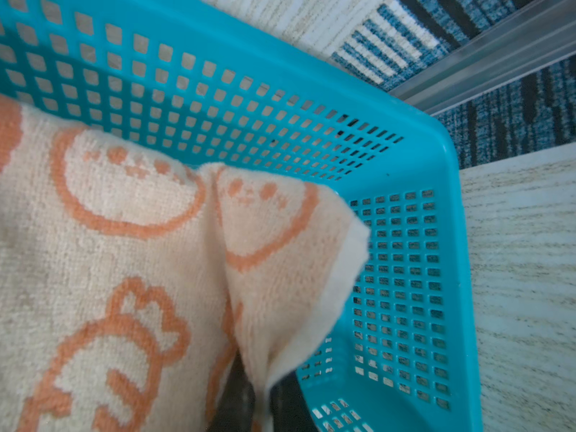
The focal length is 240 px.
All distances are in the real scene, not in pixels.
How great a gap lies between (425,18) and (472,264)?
20.0cm

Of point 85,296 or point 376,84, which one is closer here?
point 85,296

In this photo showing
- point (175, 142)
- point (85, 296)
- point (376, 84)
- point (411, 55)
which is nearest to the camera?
point (85, 296)

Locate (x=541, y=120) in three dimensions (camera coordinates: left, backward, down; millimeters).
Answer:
(-194, -211, -70)

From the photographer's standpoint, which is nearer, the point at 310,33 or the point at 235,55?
the point at 235,55

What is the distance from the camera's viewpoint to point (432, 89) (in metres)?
0.261

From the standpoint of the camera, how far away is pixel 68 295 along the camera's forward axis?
6.5cm

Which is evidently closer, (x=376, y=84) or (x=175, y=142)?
(x=175, y=142)

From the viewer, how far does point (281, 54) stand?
12.7cm

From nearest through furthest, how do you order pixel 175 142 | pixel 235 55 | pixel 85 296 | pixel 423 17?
pixel 85 296 < pixel 235 55 < pixel 175 142 < pixel 423 17

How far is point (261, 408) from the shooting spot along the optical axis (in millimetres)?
69

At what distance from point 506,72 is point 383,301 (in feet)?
0.691

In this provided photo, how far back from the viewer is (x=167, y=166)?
0.293ft

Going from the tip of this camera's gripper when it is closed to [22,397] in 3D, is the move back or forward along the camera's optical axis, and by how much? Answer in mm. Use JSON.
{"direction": "back", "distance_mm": 37}

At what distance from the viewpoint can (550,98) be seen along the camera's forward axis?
21.0 centimetres

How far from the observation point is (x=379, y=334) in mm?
243

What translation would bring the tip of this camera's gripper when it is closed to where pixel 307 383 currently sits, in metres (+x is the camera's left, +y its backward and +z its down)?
(-0.029, -0.142, 0.099)

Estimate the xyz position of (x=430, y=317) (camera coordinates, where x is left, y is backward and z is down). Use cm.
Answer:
(-11.8, -22.0, 8.0)

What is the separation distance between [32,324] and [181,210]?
5.1cm

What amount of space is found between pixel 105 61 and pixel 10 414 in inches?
5.11

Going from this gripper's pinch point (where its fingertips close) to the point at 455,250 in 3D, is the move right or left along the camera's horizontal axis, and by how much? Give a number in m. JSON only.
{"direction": "right", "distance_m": 0.145}

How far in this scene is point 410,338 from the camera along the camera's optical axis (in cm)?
22.8

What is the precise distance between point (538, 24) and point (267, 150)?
0.222m

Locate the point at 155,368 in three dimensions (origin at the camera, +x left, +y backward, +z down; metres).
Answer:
(0.043, -0.074, 0.046)

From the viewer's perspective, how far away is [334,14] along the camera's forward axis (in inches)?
8.62

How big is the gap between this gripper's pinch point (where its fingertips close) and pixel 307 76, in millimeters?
133

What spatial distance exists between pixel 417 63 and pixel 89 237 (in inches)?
12.19
